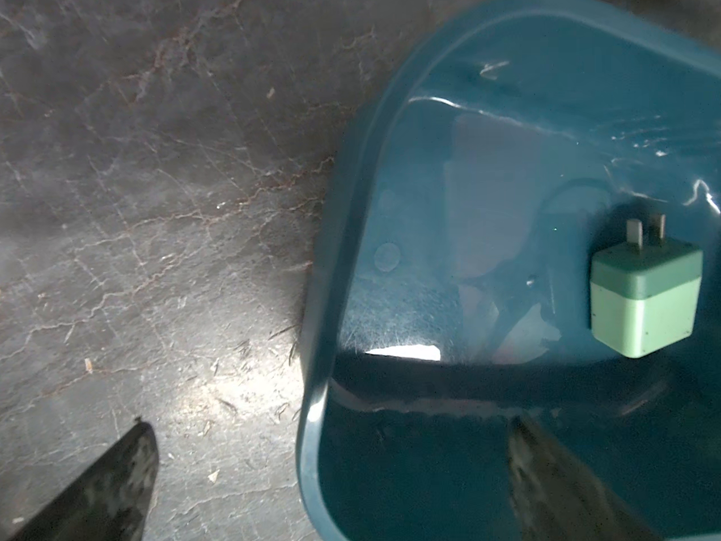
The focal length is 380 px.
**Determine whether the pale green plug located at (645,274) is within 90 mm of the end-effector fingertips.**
No.

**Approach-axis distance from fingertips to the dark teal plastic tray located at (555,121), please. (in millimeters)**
108

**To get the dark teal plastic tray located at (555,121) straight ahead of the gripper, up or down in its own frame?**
up

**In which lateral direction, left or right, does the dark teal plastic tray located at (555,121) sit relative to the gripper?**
right

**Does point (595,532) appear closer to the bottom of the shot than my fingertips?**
Yes.

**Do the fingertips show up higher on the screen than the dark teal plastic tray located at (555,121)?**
No.

